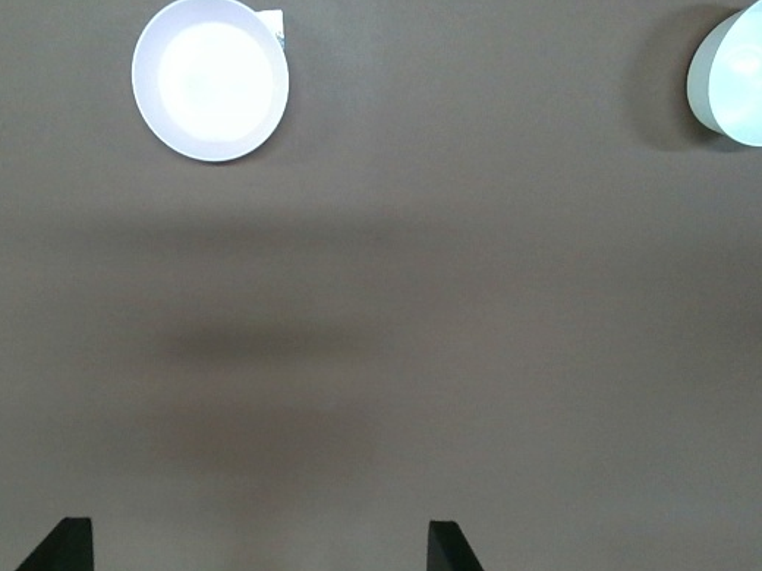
Operator: does the white bowl near (x=208, y=62) fall within 90 cm of gripper tips
Reply YES or NO.
Robot: YES
